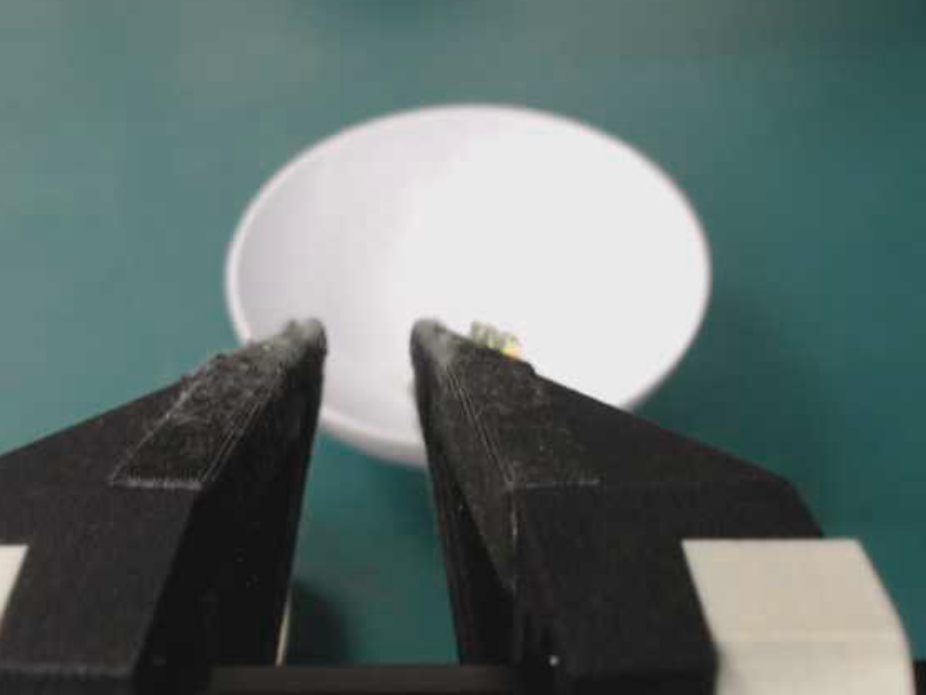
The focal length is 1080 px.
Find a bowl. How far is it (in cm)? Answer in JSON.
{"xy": [470, 252], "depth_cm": 41.0}
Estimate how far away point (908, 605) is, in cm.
32.8
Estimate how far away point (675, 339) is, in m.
0.325
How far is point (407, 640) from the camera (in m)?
0.331
